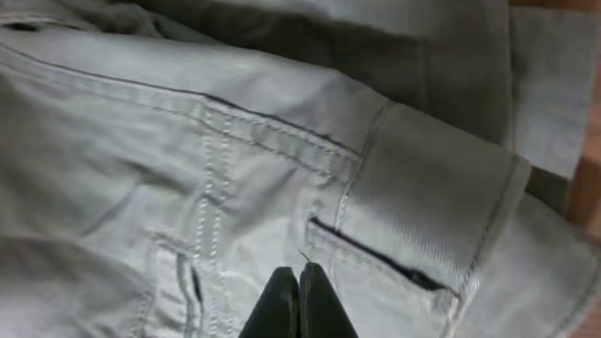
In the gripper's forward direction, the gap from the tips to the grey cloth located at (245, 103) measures 3.6 inches.
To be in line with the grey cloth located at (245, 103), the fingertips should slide 0.8 inches to the left.
